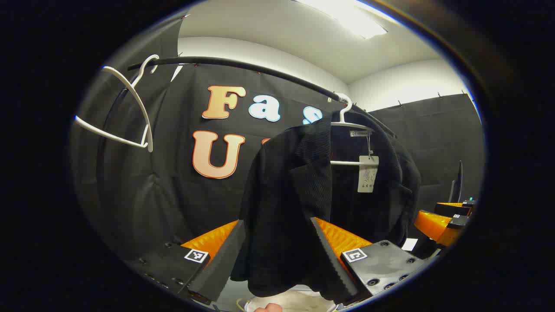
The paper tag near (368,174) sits 25.2 cm from the camera.
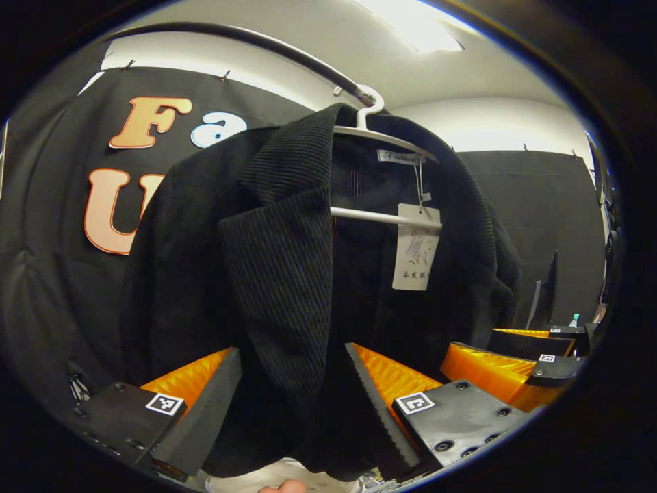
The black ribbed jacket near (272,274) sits 13.2 cm from the camera.
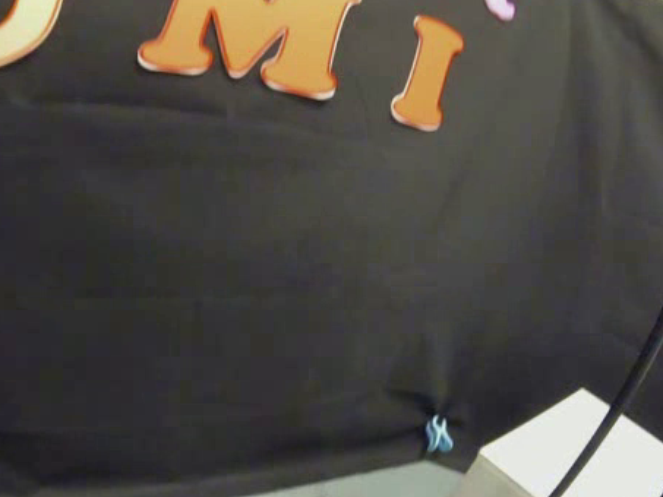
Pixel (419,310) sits 94.2 cm from the camera.
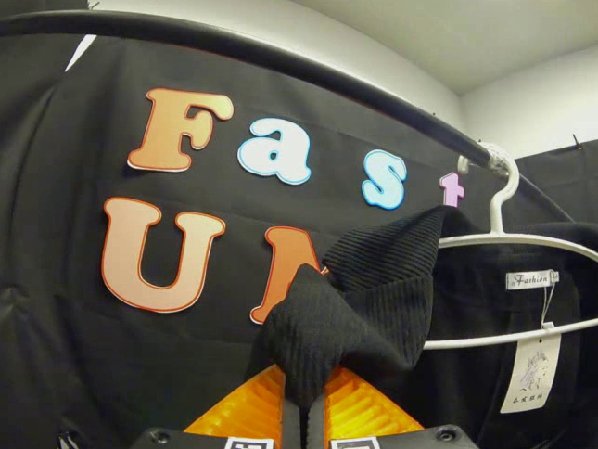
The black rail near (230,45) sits 12.3 cm from the camera.
